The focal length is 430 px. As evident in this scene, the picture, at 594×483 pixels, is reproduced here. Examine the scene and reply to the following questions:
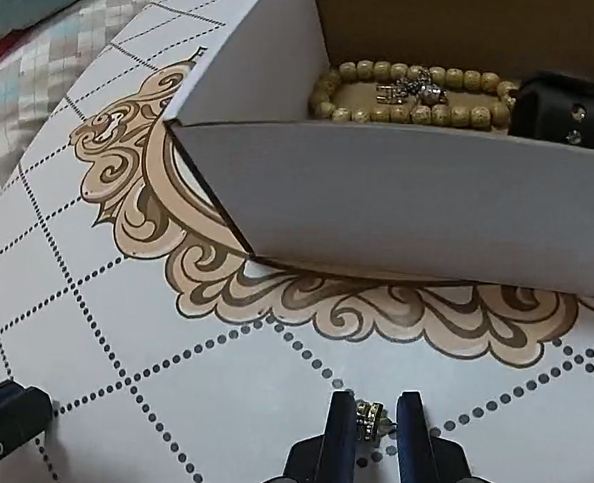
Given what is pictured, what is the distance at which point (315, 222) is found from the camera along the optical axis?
0.423 ft

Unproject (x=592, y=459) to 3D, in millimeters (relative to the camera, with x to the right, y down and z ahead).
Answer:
(87, 65, 94)

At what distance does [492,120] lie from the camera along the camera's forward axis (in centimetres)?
16.6

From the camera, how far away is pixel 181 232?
180 millimetres

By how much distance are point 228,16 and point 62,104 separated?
0.14 m

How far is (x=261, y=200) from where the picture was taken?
12.7cm

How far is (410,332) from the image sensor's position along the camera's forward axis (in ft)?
0.43

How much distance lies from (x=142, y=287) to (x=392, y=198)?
0.11 m

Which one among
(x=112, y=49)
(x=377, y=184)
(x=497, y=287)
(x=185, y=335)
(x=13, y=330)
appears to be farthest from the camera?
(x=112, y=49)

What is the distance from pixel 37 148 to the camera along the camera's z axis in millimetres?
263

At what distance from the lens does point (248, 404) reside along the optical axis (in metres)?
0.13

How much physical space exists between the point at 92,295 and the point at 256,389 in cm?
9.3

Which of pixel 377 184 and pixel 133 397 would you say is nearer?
pixel 377 184

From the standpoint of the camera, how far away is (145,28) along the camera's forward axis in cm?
31.8

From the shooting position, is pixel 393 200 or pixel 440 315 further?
pixel 440 315

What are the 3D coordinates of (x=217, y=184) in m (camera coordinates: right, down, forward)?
(-0.024, -0.017, 0.125)

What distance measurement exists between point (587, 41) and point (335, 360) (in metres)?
0.18

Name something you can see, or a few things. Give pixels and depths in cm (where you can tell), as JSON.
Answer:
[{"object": "open white cardboard box", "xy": [490, 227], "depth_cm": 10.7}, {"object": "black jewelry case", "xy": [563, 120], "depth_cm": 7.8}, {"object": "beige bead bracelet", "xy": [414, 99]}]
